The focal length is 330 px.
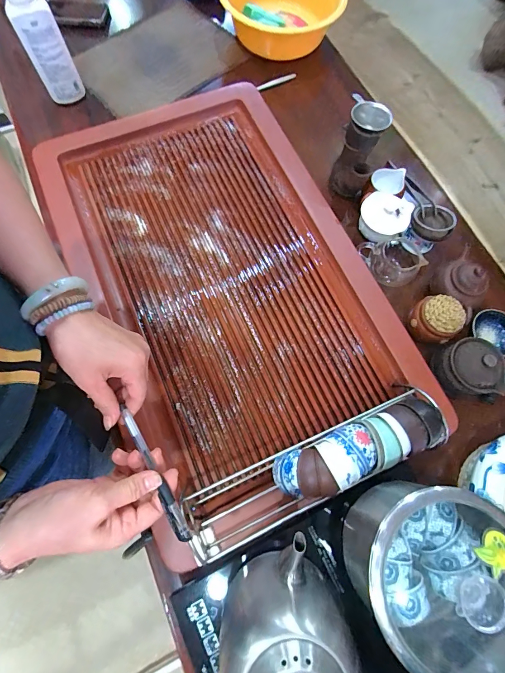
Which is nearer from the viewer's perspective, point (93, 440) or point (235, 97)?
point (93, 440)

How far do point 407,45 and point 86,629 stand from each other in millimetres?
2369

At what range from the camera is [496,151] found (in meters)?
1.163

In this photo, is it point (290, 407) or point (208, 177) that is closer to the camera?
point (290, 407)

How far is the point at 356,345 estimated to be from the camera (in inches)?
21.10

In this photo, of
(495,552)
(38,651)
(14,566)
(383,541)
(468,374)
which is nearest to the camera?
(14,566)

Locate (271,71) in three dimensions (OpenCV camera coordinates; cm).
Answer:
(4.6, -65.5, 80.8)

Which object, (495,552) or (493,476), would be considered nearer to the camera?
(495,552)

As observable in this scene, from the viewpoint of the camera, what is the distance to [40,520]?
25.7 cm

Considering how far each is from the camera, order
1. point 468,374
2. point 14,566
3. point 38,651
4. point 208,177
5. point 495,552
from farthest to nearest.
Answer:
point 38,651 → point 208,177 → point 468,374 → point 495,552 → point 14,566

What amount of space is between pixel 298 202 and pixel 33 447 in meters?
0.560

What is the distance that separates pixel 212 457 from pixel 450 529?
306 millimetres

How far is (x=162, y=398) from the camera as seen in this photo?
0.507 m

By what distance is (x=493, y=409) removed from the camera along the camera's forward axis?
56.2cm

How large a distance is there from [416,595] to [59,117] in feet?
3.442

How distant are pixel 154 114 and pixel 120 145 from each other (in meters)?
0.122

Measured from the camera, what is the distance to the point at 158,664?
3.272 feet

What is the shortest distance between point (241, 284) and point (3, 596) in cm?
127.2

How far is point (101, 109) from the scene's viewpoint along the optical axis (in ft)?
2.350

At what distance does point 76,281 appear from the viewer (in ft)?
1.024

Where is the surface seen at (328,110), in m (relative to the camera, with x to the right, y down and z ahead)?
(0.181, -0.537, 0.776)

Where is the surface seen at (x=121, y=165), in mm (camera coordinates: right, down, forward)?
(-253, -330, 632)

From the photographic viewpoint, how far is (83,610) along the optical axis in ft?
3.413
